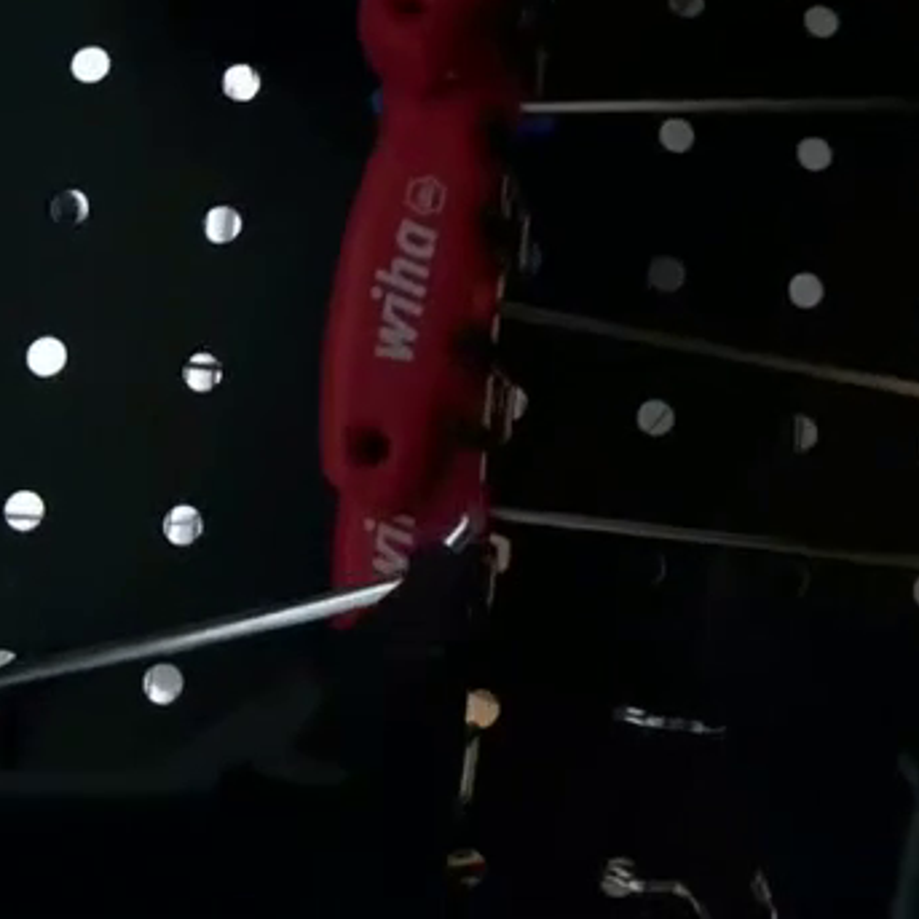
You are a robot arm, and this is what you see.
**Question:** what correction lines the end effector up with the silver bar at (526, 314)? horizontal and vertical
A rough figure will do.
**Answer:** About 1 centimetre to the left and 2 centimetres up.

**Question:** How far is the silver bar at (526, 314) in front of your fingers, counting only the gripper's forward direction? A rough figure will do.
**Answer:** Around 9 centimetres forward.

